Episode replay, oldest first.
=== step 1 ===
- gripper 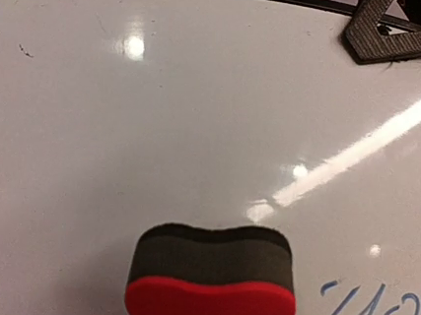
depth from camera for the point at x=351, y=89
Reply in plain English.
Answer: The distance between the lens and the point at x=351, y=89 is 5 in.
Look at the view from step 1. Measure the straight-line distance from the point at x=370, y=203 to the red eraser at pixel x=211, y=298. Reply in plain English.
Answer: The red eraser at pixel x=211, y=298 lies at a distance from the point at x=370, y=203 of about 3 in.
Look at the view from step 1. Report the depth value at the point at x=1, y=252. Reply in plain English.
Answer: Looking through the camera, the point at x=1, y=252 is about 5 in away.
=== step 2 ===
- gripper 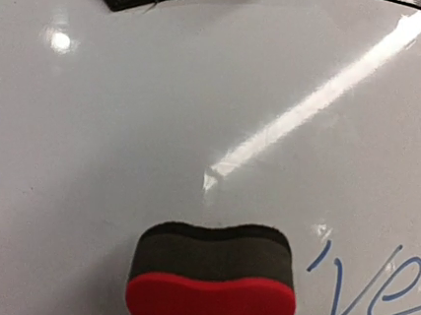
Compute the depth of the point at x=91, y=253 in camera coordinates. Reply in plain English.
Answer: Measured from the camera, the point at x=91, y=253 is 4 in away.
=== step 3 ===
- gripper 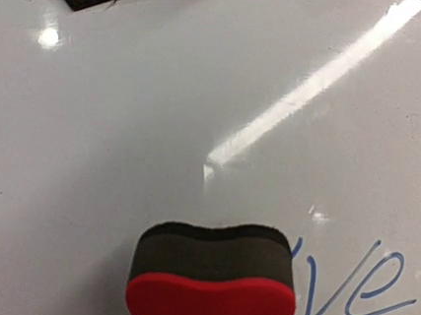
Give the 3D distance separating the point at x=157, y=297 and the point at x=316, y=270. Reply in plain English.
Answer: From the point at x=157, y=297 to the point at x=316, y=270 it is 3 in.
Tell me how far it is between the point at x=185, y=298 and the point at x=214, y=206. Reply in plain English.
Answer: The Euclidean distance from the point at x=185, y=298 to the point at x=214, y=206 measures 2 in.
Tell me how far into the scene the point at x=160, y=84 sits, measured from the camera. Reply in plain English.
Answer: The distance from the camera to the point at x=160, y=84 is 4 in.
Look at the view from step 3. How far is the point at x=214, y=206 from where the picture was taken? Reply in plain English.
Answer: The z-distance from the camera to the point at x=214, y=206 is 4 in.
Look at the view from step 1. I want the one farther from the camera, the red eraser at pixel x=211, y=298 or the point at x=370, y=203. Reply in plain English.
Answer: Comparing the point at x=370, y=203 and the red eraser at pixel x=211, y=298, the more distant object is the point at x=370, y=203.
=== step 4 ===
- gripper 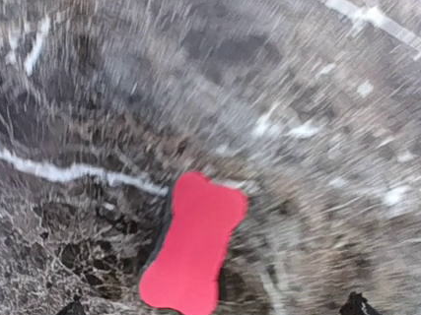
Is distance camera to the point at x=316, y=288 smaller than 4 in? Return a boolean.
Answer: false
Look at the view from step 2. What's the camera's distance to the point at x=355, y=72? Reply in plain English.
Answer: The image puts the point at x=355, y=72 at a depth of 5 in.
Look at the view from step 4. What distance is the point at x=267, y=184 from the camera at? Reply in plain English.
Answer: The camera is separated from the point at x=267, y=184 by 8 in.
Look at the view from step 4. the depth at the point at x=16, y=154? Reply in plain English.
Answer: The depth of the point at x=16, y=154 is 7 in.
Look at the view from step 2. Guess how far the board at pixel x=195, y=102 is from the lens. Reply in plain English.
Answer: Relative to the camera, the board at pixel x=195, y=102 sits at a depth of 4 in.
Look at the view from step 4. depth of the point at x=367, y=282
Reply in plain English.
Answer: The range from the camera to the point at x=367, y=282 is 8 in.
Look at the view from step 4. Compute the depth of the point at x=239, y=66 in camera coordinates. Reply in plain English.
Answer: The estimated depth of the point at x=239, y=66 from the camera is 8 in.
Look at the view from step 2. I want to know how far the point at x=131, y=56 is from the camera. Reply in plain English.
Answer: From the lens, the point at x=131, y=56 is about 4 in away.
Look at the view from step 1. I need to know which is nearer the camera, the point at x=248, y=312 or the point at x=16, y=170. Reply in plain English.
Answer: Of the point at x=248, y=312 and the point at x=16, y=170, the camera is closer to the point at x=248, y=312.
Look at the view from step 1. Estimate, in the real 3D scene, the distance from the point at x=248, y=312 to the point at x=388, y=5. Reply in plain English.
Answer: Straight-line distance, the point at x=248, y=312 to the point at x=388, y=5: 5 in.
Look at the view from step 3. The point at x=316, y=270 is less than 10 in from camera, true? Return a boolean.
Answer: true
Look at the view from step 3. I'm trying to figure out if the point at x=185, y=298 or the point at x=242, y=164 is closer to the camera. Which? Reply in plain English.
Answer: Depth-wise, of the point at x=185, y=298 and the point at x=242, y=164, the nearer is the point at x=185, y=298.
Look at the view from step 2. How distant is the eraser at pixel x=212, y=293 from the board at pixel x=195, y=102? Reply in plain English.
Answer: The distance of the board at pixel x=195, y=102 from the eraser at pixel x=212, y=293 is about 3 in.
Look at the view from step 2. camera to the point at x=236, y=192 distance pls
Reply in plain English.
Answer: The distance between the lens and the point at x=236, y=192 is 4 in.
